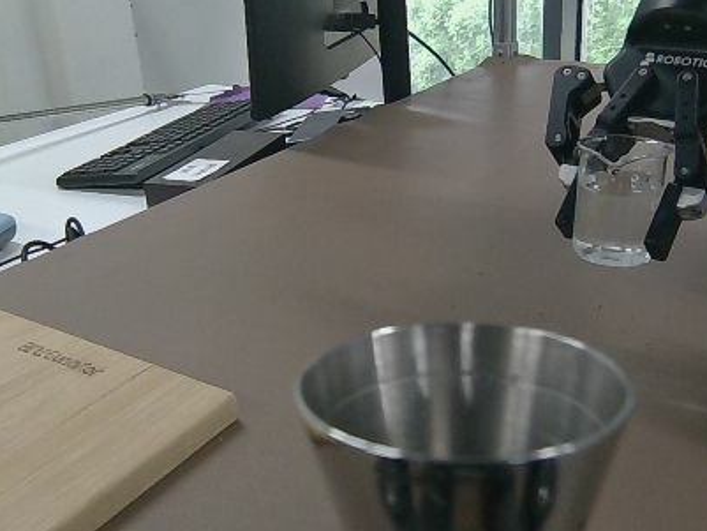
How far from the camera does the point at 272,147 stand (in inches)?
43.73

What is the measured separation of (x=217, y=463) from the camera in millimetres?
431

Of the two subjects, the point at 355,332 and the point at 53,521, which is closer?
the point at 53,521

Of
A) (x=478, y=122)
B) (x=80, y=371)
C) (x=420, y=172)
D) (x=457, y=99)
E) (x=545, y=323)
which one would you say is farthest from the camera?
(x=457, y=99)

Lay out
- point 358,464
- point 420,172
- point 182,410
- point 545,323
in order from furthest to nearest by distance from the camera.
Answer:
point 420,172
point 545,323
point 182,410
point 358,464

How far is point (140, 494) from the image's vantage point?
0.410 meters

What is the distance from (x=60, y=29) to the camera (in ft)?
7.987

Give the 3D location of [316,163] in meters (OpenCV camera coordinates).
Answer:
(-0.040, -0.111, 0.888)

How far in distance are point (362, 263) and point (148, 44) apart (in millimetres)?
1911

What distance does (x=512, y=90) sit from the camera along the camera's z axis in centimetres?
114.9

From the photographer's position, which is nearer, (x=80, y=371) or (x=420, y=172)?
(x=80, y=371)

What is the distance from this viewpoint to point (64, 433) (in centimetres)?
43.5

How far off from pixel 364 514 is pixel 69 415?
310 mm

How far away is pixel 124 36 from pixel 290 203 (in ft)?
5.765

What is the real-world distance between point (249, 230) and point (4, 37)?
208.0 cm

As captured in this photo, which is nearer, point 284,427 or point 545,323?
point 284,427

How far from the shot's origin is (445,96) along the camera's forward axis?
1138 mm

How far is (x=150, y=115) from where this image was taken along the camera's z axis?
1.557 metres

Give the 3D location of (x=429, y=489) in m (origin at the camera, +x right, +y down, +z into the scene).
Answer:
(0.015, 0.044, 0.164)

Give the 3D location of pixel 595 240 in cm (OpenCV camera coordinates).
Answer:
(12.9, -1.3, 43.1)

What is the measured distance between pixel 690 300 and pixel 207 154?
687 mm

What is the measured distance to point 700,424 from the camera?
0.430 metres

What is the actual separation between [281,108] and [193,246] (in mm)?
336
